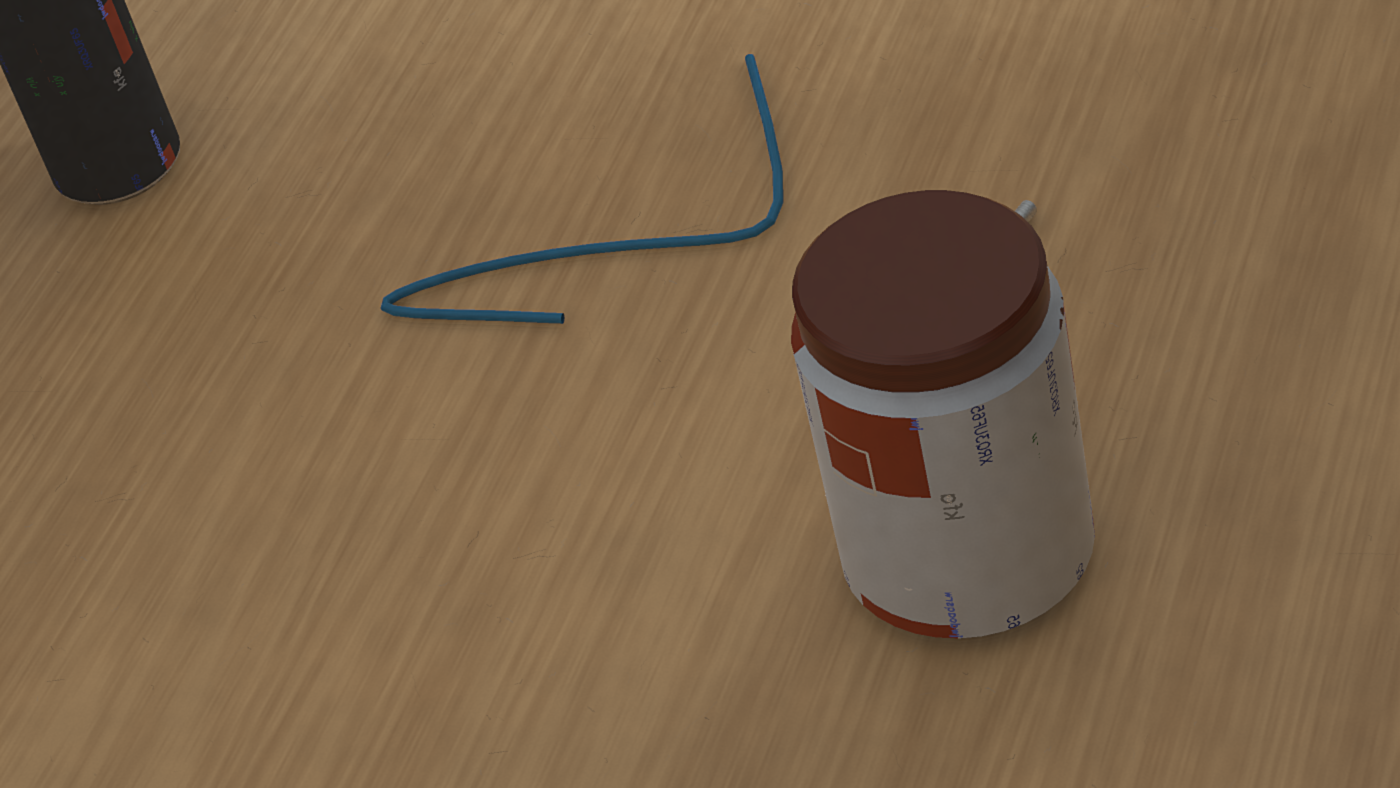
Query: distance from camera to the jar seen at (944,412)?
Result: 0.837 m
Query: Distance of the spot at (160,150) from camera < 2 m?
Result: yes
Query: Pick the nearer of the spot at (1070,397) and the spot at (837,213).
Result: the spot at (1070,397)
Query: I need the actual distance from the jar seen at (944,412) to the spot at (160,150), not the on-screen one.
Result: 0.431 m
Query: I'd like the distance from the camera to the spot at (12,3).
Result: 1.080 m
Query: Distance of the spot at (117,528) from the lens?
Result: 1.020 m
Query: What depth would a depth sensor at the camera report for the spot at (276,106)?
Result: 1.179 m
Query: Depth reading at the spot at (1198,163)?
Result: 1.050 m
